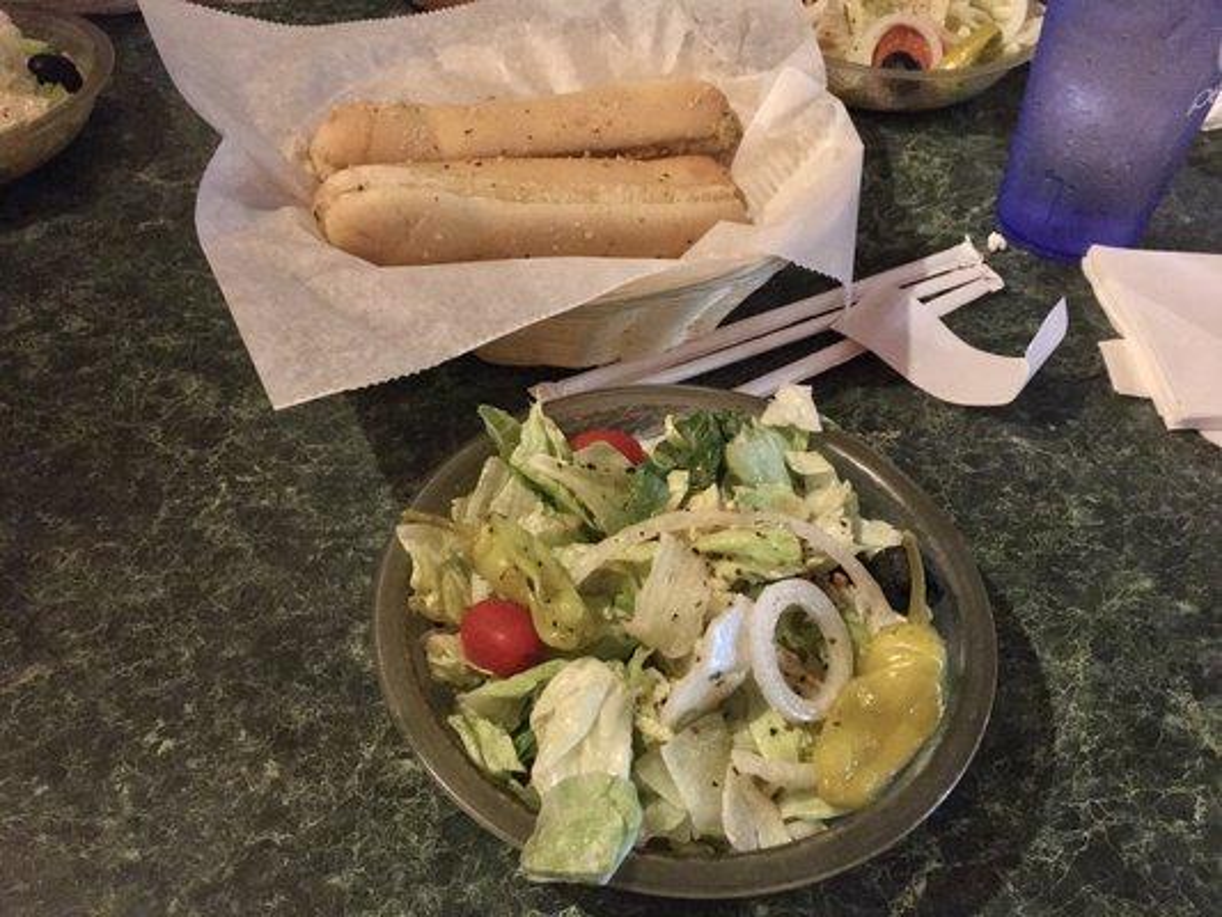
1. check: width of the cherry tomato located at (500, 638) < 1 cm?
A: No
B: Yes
A
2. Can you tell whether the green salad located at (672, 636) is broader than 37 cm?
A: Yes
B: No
B
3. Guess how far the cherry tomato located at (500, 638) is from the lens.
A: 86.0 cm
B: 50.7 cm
B
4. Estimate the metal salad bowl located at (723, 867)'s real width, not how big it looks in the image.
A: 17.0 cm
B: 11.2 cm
A
